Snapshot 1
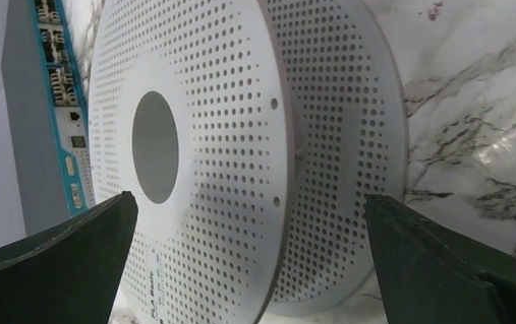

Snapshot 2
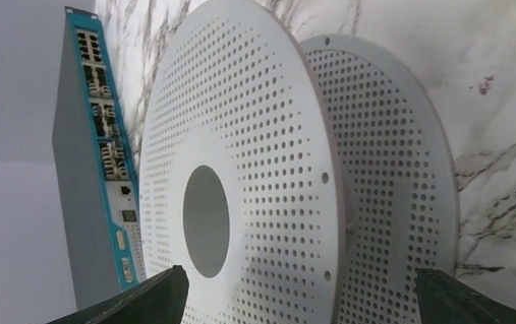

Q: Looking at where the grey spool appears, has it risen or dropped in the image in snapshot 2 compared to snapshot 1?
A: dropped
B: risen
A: A
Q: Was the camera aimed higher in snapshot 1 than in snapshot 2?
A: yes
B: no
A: B
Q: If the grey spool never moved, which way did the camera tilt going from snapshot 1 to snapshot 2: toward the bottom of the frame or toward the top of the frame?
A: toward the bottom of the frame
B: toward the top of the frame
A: B
